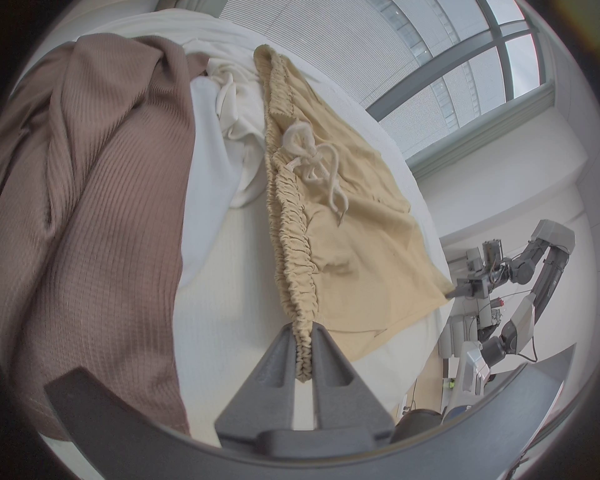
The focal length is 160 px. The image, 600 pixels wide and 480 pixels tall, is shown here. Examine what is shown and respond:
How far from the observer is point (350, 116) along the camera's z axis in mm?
472

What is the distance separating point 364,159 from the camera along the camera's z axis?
316mm

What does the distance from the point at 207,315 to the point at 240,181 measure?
0.333 feet

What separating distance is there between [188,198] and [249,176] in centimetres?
6.0

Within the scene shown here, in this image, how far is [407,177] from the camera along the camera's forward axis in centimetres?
76.9

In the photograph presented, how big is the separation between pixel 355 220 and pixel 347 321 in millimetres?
125

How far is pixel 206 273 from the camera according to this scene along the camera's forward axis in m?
0.09

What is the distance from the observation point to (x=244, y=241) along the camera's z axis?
0.12 meters

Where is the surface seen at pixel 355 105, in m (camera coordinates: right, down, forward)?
(0.322, -0.776, 0.730)

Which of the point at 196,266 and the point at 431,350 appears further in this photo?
the point at 431,350

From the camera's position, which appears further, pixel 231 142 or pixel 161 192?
pixel 231 142

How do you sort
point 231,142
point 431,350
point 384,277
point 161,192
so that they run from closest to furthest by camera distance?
point 161,192 → point 231,142 → point 384,277 → point 431,350

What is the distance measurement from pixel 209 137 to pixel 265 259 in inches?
4.05

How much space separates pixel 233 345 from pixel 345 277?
0.12m

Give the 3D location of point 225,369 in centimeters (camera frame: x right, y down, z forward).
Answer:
(-4.5, 7.9, 7.7)

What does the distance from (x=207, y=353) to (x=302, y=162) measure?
6.14 inches

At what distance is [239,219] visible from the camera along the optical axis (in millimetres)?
123

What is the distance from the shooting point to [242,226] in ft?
0.40

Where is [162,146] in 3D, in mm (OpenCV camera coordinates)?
(-79, -54, 67)

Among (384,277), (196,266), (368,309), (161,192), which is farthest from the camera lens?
(384,277)

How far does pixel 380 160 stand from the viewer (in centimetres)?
37.3

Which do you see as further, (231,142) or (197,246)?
(231,142)

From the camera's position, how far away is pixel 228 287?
0.10 m
